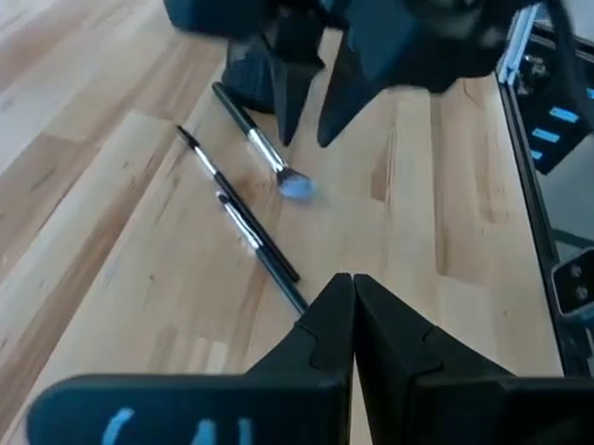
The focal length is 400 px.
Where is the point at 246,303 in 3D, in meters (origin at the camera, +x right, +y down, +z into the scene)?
(-0.031, 0.051, 0.255)

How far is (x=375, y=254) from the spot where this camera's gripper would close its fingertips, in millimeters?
194

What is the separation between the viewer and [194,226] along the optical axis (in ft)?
0.92

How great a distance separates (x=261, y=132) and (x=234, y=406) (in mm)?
318

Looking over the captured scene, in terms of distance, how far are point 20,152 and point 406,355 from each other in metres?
0.32

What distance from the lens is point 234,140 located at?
0.34m

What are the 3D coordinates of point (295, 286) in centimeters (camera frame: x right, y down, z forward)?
(-0.1, 4.3, 26.9)

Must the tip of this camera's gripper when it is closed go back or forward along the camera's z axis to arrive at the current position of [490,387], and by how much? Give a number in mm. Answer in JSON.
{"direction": "back", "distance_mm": 70}

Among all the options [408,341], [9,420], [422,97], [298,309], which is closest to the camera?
[408,341]

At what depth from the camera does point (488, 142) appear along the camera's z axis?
41.4 cm

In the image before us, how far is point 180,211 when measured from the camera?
0.29 meters

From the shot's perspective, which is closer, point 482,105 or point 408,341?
point 408,341

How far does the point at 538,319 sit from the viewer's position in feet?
0.95

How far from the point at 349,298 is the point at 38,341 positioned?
0.20 m

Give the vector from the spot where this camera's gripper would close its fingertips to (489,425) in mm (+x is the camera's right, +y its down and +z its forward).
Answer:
(2, 0, -70)

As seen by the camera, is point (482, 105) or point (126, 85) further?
point (482, 105)

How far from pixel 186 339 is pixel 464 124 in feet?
1.17

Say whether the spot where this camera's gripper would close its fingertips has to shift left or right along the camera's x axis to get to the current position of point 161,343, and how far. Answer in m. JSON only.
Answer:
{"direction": "left", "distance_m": 0.093}

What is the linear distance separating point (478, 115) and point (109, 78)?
0.38 m

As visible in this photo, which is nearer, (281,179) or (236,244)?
(236,244)

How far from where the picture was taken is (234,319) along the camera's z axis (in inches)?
9.74

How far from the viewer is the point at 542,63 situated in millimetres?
568

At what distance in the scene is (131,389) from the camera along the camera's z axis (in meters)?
0.04

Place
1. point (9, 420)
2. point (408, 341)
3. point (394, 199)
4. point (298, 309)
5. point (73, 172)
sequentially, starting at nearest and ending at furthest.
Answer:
point (408, 341) < point (9, 420) < point (298, 309) < point (73, 172) < point (394, 199)

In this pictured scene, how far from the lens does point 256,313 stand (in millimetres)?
252

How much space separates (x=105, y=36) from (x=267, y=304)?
0.30 meters

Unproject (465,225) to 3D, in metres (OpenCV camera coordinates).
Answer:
(0.145, 0.003, 0.335)
